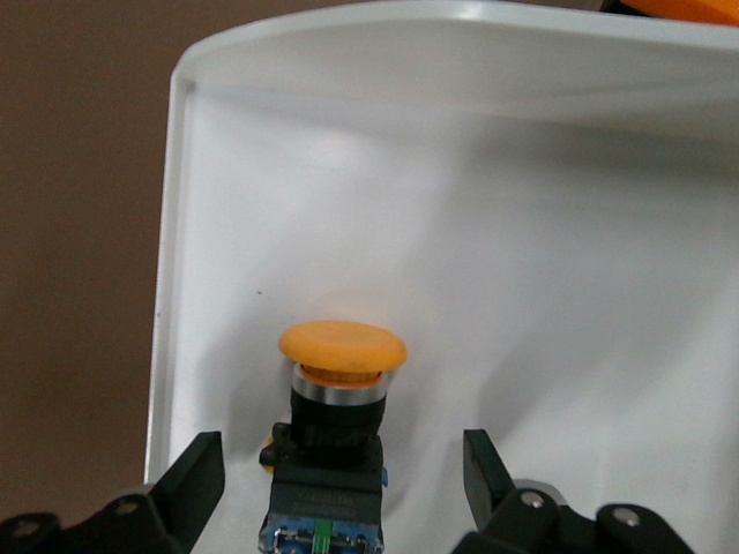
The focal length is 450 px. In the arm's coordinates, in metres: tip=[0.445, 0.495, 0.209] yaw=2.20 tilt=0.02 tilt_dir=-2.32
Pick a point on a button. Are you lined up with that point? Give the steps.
Button: pixel (336, 414)
Going straight down, the gripper lands at: (342, 441)
Gap right in the picture ≈ 0.000 m
Gap up in the picture ≈ 0.024 m
Picture right, in the arm's axes = (cos(yaw), sin(yaw)) = (cos(2.20), sin(2.20)) = (-0.589, 0.808)
Picture up, in the arm's axes = (-sin(yaw), cos(yaw)) = (-0.808, -0.589)
Move = gap right × picture right + gap up × picture up = 0.000 × (-0.589, 0.808) + 0.024 × (-0.808, -0.589) = (-0.019, -0.014) m
New position = tip + move = (0.445, 0.495) + (-0.019, -0.014) = (0.426, 0.481) m
Distance to move = √((-0.019)² + (-0.014)²) = 0.024 m
Lined up (within 0.02 m)? 0.024 ≥ 0.02, so no
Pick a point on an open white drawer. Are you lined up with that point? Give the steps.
Open white drawer: pixel (485, 231)
Going straight down, the gripper lands at: (342, 441)
Gap right in the picture ≈ 0.050 m
Gap up in the picture ≈ 0.077 m
Picture right, in the arm's axes = (cos(yaw), sin(yaw)) = (cos(2.20), sin(2.20)) = (-0.589, 0.808)
Picture up, in the arm's axes = (-sin(yaw), cos(yaw)) = (-0.808, -0.589)
Move = gap right × picture right + gap up × picture up = 0.050 × (-0.589, 0.808) + 0.077 × (-0.808, -0.589) = (-0.092, -0.005) m
New position = tip + move = (0.445, 0.495) + (-0.092, -0.005) = (0.353, 0.490) m
Distance to move = √((-0.092)² + (-0.005)²) = 0.092 m
Lined up (within 0.02 m)? 0.092 ≥ 0.02, so no
